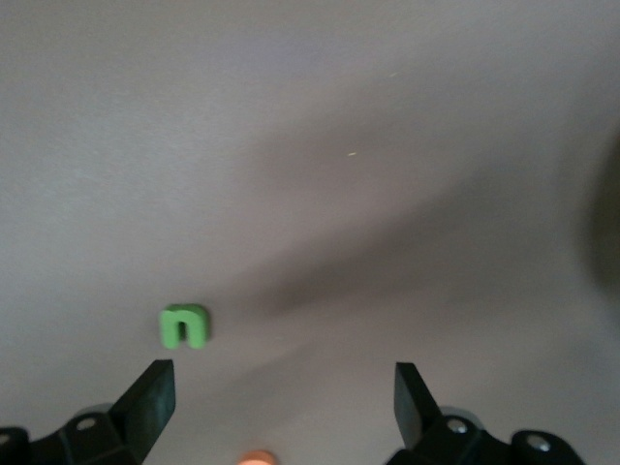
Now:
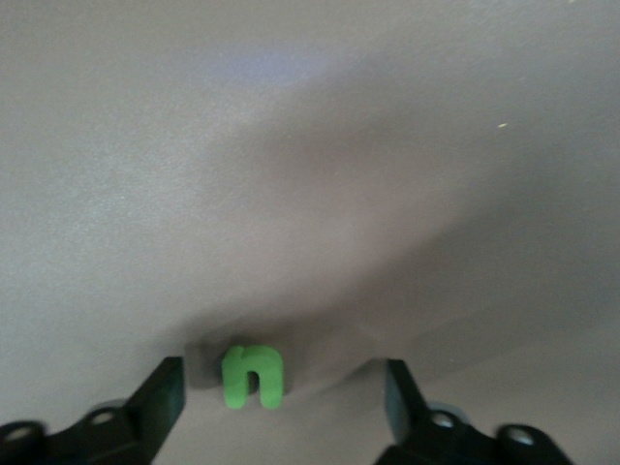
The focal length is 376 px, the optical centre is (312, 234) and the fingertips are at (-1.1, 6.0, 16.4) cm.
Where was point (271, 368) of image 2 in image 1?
[196, 320]
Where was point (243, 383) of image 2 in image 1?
[175, 330]
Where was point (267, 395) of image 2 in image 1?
[194, 338]
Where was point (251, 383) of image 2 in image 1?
[180, 330]
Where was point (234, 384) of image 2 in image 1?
[168, 330]
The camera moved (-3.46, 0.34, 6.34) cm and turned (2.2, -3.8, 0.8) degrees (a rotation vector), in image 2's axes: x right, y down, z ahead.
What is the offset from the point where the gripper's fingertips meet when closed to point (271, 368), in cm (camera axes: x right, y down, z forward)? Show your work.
Match in image 1: (196, 320)
Lens distortion: small
With the camera's turn undone = (196, 320) rotated by (-2.2, 3.8, -0.8) degrees = (223, 335)
Shift in x = 223 - 271 = -48 px
Pixels from centre = 223 - 312 = -89 px
Depth = (focal length * move right - pixels from centre * move ahead) / shift = (376 * (-3.46) - (-89) * 6.34) / (-48) = (-1300.96 - (-564.26)) / (-48) = -736.7 / (-48) = 15.3 cm
Right of the camera = (x - centre x) * depth / focal length = (271 - 312) * 15.3 / 376 = -1.7 cm
Down from the camera = (y - centre y) * depth / focal length = (368 - 234) * 15.3 / 376 = 5.5 cm
Offset = (right, down, depth) - fingertips = (-1.7, 5.5, 15.3) - (-1.1, 6.0, 16.4) = (-0.6, -0.5, -1.1) cm
Between the fingers? yes
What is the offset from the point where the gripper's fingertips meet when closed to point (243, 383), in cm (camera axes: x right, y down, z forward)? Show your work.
Match in image 1: (175, 330)
Lens distortion: small
With the camera's turn undone = (175, 330) rotated by (-2.2, 3.8, -0.8) degrees = (203, 345)
Shift in x = 203 - 243 = -40 px
Pixels from centre = 203 - 312 = -109 px
Depth = (focal length * move right - pixels from centre * move ahead) / shift = (376 * (-3.46) - (-109) * 6.34) / (-40) = (-1300.96 - (-691.06)) / (-40) = -609.9 / (-40) = 15.2 cm
Right of the camera = (x - centre x) * depth / focal length = (243 - 312) * 15.2 / 376 = -2.8 cm
Down from the camera = (y - centre y) * depth / focal length = (383 - 234) * 15.2 / 376 = 6.0 cm
Offset = (right, down, depth) - fingertips = (-2.8, 6.0, 15.2) - (-1.1, 6.0, 16.4) = (-1.7, 0.0, -1.2) cm
Between the fingers? yes
